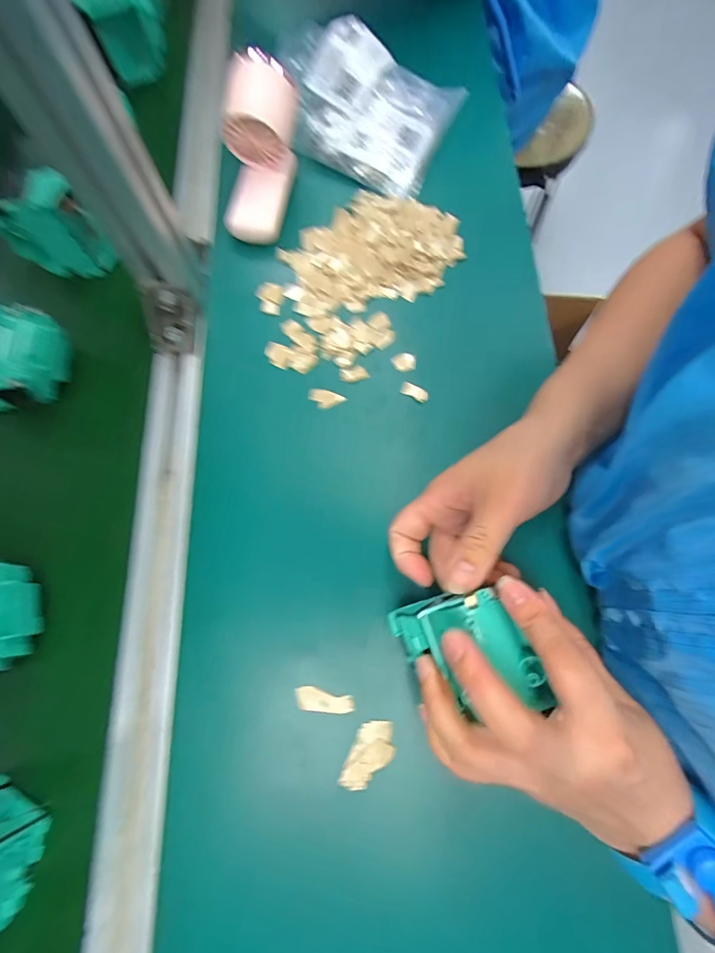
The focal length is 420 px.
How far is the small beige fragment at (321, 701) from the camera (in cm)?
28.1
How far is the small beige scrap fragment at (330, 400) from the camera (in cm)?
34.9
